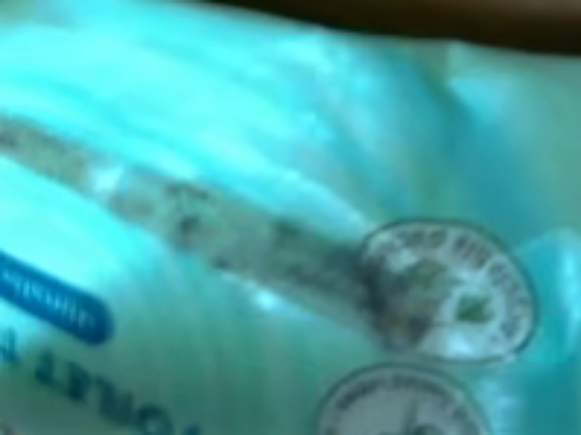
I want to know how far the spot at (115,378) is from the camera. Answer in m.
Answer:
0.079 m
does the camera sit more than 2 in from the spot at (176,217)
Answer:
Yes
